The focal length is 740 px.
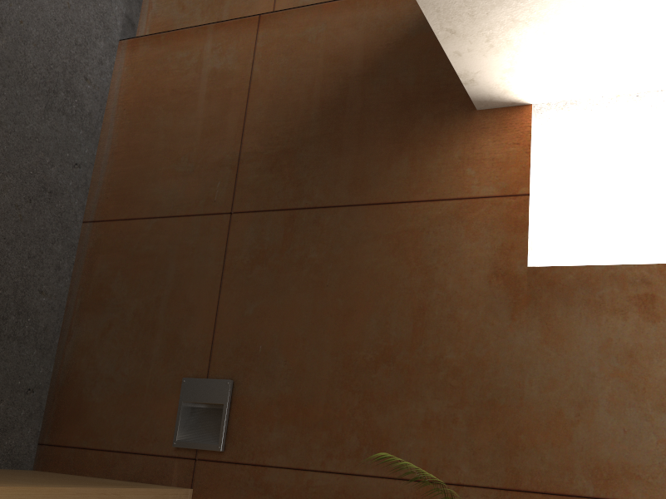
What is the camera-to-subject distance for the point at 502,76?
244cm

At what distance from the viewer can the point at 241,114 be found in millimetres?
3159

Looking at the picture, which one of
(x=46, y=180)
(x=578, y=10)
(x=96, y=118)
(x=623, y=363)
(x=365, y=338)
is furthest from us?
(x=96, y=118)

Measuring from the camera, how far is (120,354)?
120 inches

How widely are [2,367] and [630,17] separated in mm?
2583

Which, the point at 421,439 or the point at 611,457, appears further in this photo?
the point at 421,439

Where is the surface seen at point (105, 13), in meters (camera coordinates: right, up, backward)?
(-1.08, 1.11, -3.55)

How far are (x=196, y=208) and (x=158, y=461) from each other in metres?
1.03

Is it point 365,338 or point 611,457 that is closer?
point 611,457

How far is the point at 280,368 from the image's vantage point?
272cm

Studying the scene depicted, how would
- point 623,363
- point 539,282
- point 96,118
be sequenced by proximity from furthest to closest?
point 96,118
point 539,282
point 623,363

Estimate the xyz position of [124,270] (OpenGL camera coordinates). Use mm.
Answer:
(-887, -91, -3180)

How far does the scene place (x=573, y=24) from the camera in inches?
83.6

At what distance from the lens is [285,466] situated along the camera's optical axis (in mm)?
2592

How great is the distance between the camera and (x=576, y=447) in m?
2.20

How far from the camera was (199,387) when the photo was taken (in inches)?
111

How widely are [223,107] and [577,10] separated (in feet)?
5.38

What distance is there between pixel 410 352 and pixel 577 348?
556mm

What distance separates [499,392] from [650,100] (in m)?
1.12

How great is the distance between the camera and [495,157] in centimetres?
260

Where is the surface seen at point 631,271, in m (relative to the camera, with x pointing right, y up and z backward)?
(0.94, -0.07, -2.28)

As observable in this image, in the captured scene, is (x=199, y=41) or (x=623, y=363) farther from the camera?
(x=199, y=41)

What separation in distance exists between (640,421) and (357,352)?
3.14 feet
